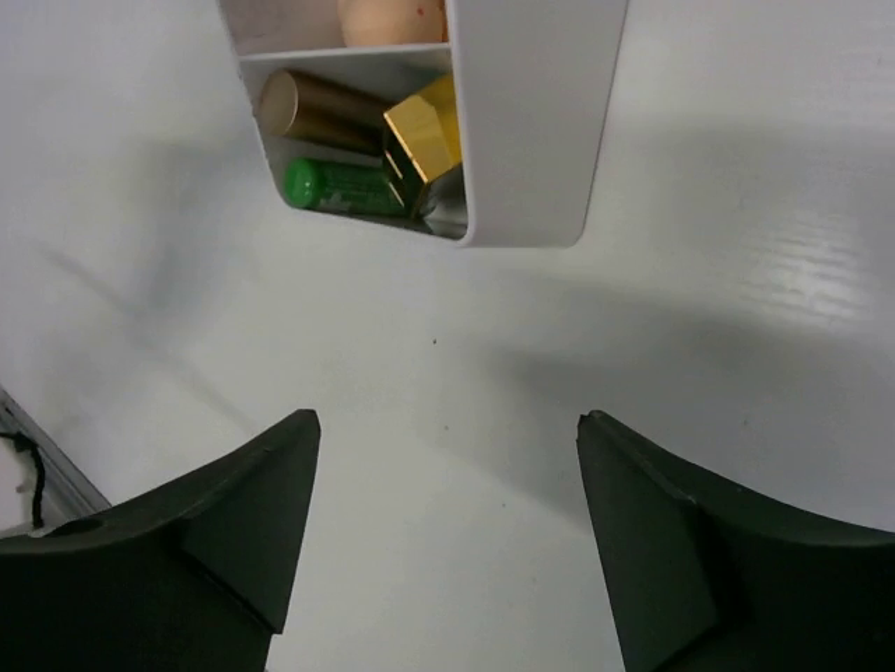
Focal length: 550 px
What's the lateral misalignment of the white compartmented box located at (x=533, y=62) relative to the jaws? right by 2.4 centimetres
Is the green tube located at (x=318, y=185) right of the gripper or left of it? left
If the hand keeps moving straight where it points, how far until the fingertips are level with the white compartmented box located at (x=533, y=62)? 7.5 centimetres
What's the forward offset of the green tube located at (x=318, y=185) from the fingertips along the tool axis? 8.8 centimetres
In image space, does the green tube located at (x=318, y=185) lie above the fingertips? yes
